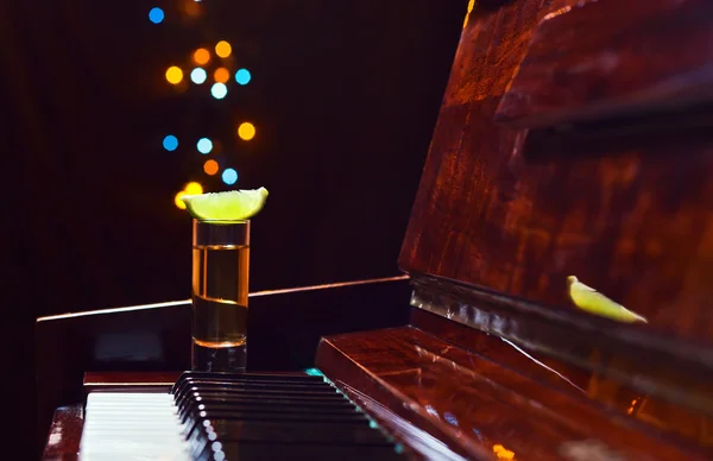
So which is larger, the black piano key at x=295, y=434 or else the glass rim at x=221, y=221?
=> The black piano key
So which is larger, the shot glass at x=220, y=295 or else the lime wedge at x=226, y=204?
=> The shot glass
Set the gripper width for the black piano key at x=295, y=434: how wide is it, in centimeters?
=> 0.9 centimeters
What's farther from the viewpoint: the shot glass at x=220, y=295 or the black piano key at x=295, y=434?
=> The shot glass
